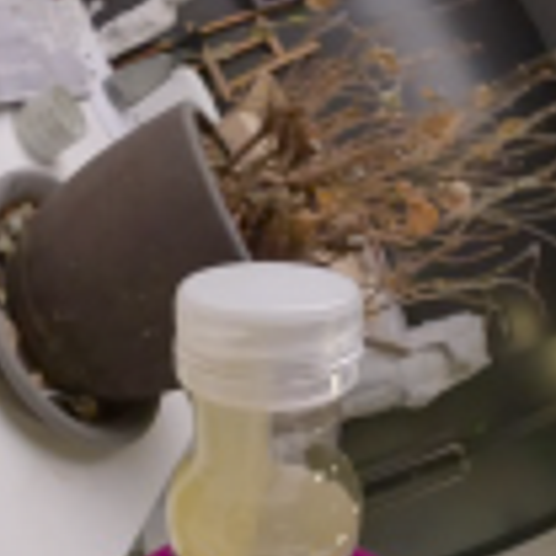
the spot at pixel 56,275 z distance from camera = 30.6 centimeters.
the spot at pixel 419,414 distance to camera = 275.5 centimeters.
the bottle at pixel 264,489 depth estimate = 8.3 centimeters.
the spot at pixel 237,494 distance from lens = 8.4 centimeters.
